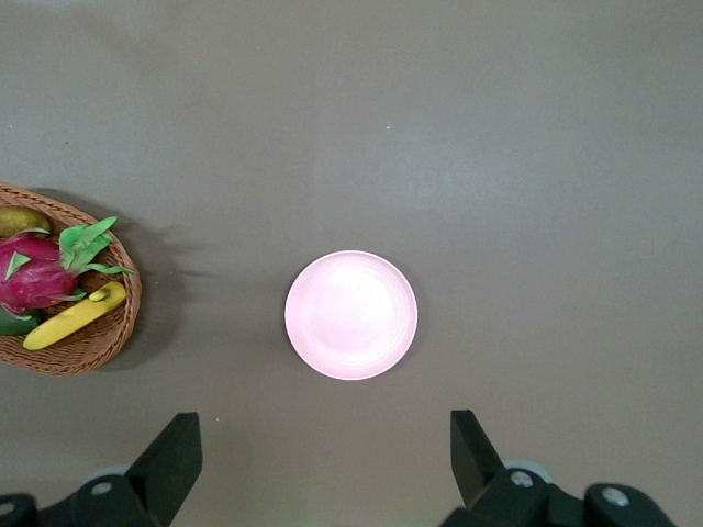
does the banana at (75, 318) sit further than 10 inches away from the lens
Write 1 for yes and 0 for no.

1

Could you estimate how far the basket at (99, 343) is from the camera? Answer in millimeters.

about 632 millimeters

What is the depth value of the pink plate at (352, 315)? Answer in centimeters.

about 65.0 centimeters

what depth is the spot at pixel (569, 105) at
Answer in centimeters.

about 62.1 centimeters

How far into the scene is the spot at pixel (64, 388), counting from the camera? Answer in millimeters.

about 677 millimeters

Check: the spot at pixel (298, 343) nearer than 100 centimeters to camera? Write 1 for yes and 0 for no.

1

